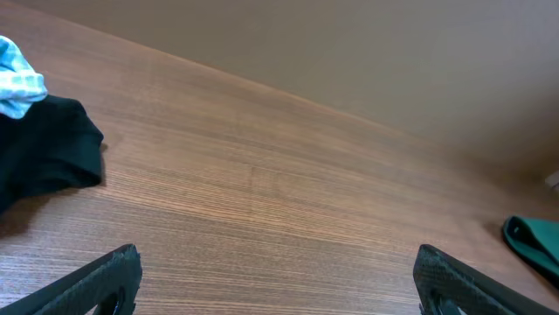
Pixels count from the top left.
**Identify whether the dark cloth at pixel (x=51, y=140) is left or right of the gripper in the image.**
I'm going with left.

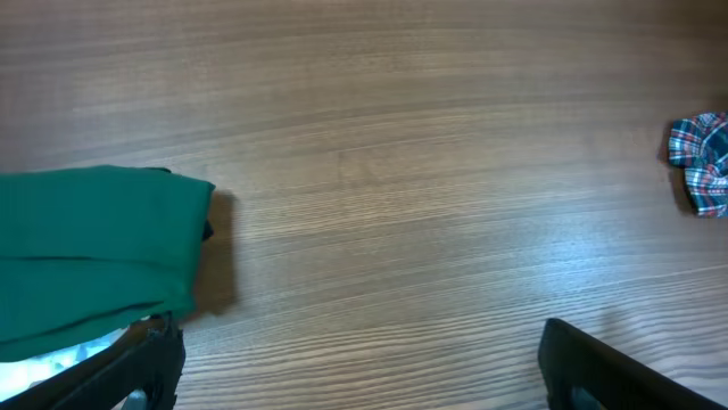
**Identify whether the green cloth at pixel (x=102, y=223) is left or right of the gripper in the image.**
I'm going with left.

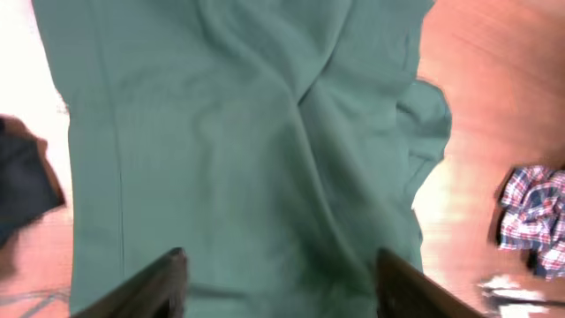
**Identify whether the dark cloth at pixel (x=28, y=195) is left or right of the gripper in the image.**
I'm going with left.

